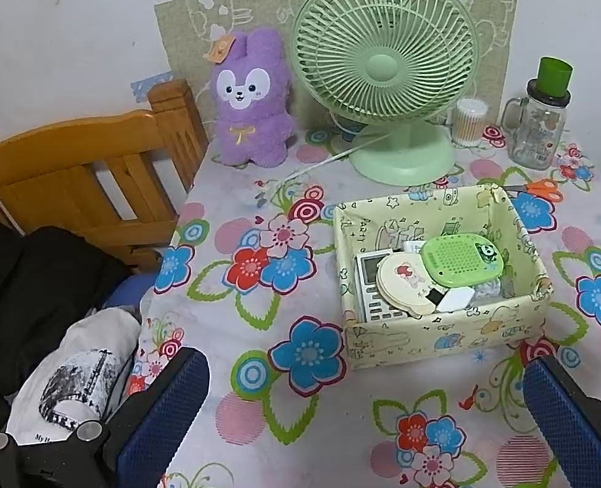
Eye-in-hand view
From the camera's point of view, how much farther is the white remote at (371, 293) than the fabric box at (443, 337)?
A: 54 mm
B: 85 mm
B
Work out how far the surface at (518, 236) is from the camera's viewpoint.
A: 351 mm
B: 1263 mm
C: 185 mm
D: 666 mm
A
When you look at this picture and think about how far things are from the camera, which would you say is nearer, the green desk fan at (385, 66) or the purple plush bunny at (249, 100)?
A: the purple plush bunny
B: the green desk fan
B
Depth difference? the cotton swab jar at (468, 121) vs. the table at (298, 460).
A: 229 mm
B: 140 mm
A
Let me know the depth of the surface at (386, 457).
A: 978 mm
B: 317 mm
C: 557 mm
B
Depth order question: does the surface at (309, 135) come after the surface at (402, 244) going away from the camera?
A: No
B: Yes
B
Which would the camera see as farther away: the surface at (372, 41) or the surface at (121, 310)?
A: the surface at (121, 310)
B: the surface at (372, 41)
A
